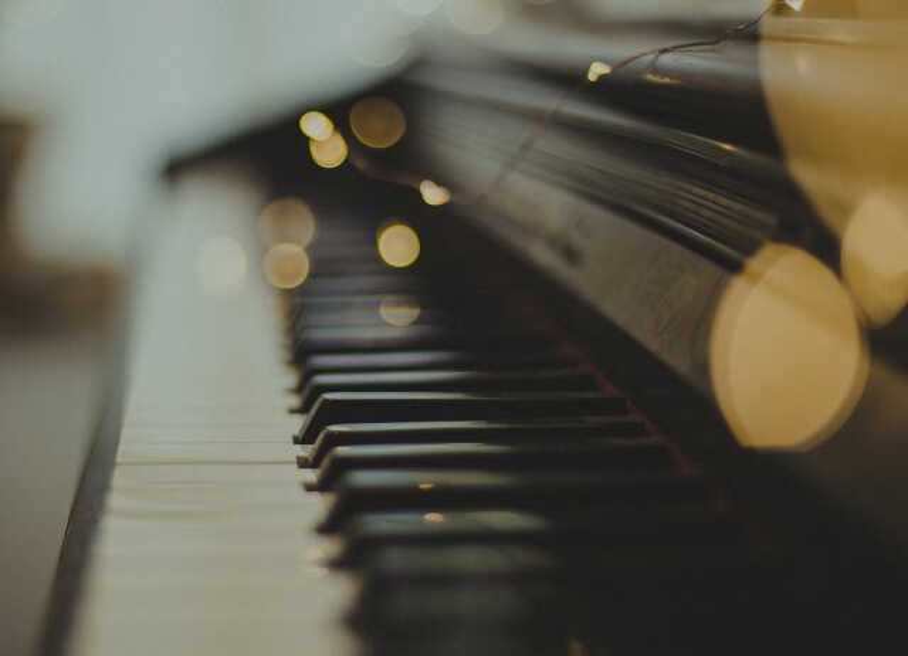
Operator: So how far away from us is the black piano key at (539,527) in this picture? Answer in inches.
Robot: 14.0 in
Operator: So how far away from us is the spot at pixel (901,142) in this picture? Answer in inches.
Robot: 12.3 in
Operator: So how far away from us is the spot at pixel (536,470) in this picture? Answer in inches.
Robot: 15.3 in
Operator: So how far away from us is the spot at pixel (867,520) in this picture? Answer in inches.
Robot: 12.3 in
Operator: So how far away from us is the spot at pixel (678,399) in this picture? Answer in inches.
Robot: 15.5 in
